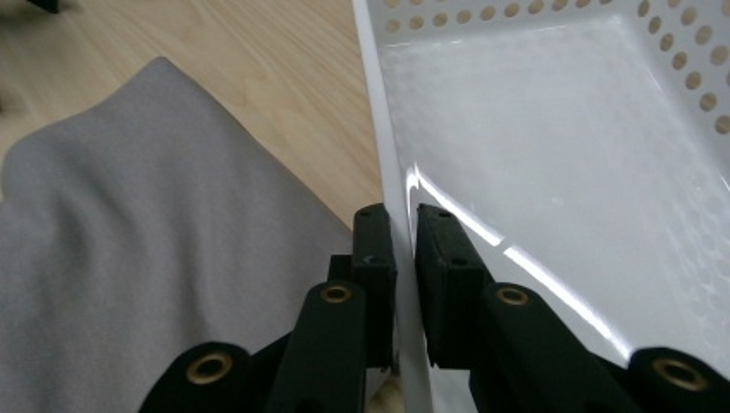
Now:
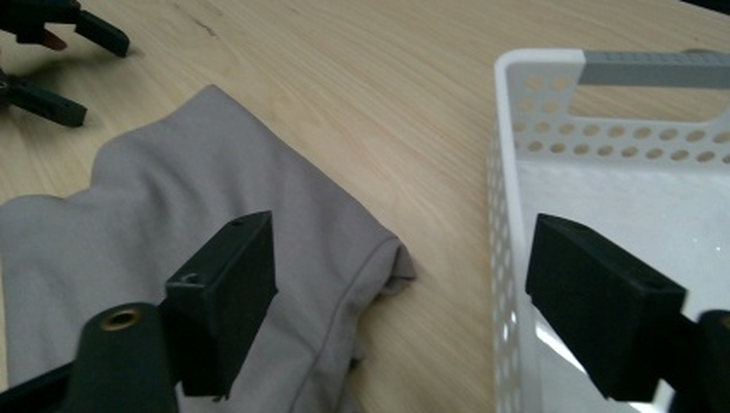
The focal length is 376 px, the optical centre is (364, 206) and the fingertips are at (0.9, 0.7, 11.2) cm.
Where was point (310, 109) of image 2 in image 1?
[293, 89]
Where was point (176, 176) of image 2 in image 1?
[105, 196]
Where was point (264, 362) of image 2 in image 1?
out of view
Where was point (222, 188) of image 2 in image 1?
[168, 215]
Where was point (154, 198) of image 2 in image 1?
[66, 237]
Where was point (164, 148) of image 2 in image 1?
[94, 150]
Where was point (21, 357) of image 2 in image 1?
out of view
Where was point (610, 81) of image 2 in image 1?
out of view
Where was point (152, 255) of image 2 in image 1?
[55, 332]
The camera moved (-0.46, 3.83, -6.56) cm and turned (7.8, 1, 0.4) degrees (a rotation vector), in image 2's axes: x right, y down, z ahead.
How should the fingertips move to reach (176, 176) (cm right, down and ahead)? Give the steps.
Same point in image 1: (105, 196)
Lens distortion: small
Without the rotation = (105, 196) rotated by (-7.8, -1, -0.4) degrees = (94, 249)
Shift in x = 94 - 176 = -82 px
Pixels from centre = 94 - 364 = -270 px
Depth = (focal length × move right - pixels from centre × move ahead) / shift = (376 × (-0.46) - (-270) × (-6.56)) / (-82) = (-172.96 - 1771.2) / (-82) = -1944.16 / (-82) = 23.7 cm
Right of the camera = (x - centre x) × depth / focal length = (176 - 364) × 23.7 / 376 = -11.8 cm
Down from the camera = (y - centre y) × depth / focal length = (176 - 206) × 23.7 / 376 = -1.9 cm
Offset = (right, down, depth) - fingertips = (-11.8, -1.9, 23.7) - (0.9, 0.7, 11.2) = (-12.7, -2.6, 12.5) cm
Would the fingertips close on that exact spot? no
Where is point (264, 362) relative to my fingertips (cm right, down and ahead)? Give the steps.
Same point in image 1: out of view, so can't triangulate
Depth by eye ≈ 15.7 cm
Right of the camera = (x - centre x) × depth / focal length = (264 - 364) × 15.7 / 376 = -4.2 cm
Down from the camera = (y - centre y) × depth / focal length = (362 - 206) × 15.7 / 376 = 6.5 cm
Offset = (right, down, depth) - fingertips = (-4.2, 6.5, 15.7) - (0.9, 0.7, 11.2) = (-5.1, 5.8, 4.5) cm
Would the fingertips close on that exact spot? no
